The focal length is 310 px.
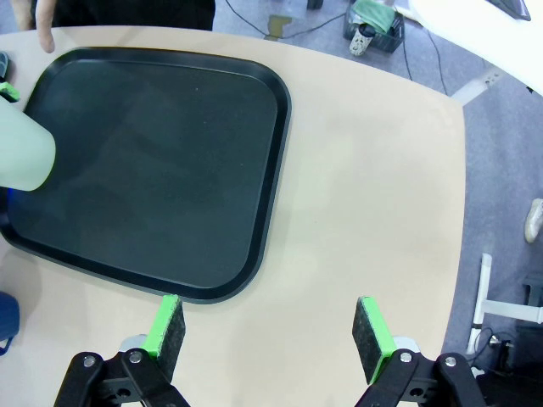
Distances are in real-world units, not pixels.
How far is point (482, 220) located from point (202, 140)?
1.475 m

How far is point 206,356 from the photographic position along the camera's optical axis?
0.950 feet

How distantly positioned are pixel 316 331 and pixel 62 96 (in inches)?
16.56

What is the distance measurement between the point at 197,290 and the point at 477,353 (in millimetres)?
1572

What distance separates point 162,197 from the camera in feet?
0.999

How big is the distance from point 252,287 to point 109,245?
0.159 m

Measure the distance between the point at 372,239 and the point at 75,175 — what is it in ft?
1.125

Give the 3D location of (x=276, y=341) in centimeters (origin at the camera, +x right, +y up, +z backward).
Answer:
(0.4, -13.5, -29.9)

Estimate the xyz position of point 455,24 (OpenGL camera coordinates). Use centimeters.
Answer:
(31.3, 32.1, -38.6)

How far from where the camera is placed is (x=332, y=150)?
33.1 cm

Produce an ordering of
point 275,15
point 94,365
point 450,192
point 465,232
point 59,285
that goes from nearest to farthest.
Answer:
1. point 94,365
2. point 59,285
3. point 450,192
4. point 465,232
5. point 275,15

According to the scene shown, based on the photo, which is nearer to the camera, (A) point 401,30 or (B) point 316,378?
(B) point 316,378

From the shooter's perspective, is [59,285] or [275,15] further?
[275,15]

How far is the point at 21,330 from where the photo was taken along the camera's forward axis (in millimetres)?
268

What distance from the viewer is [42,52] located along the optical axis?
0.318 meters

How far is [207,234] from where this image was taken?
30.3cm

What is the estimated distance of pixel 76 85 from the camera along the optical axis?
31.3 cm

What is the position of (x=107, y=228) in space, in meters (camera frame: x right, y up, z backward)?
(-0.176, -0.018, -0.295)

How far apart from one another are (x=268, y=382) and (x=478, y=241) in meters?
1.397

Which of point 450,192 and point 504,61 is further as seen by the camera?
point 504,61

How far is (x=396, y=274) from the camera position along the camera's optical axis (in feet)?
1.048

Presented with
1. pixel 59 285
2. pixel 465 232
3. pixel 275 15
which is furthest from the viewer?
pixel 275 15

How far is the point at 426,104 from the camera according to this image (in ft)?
1.160
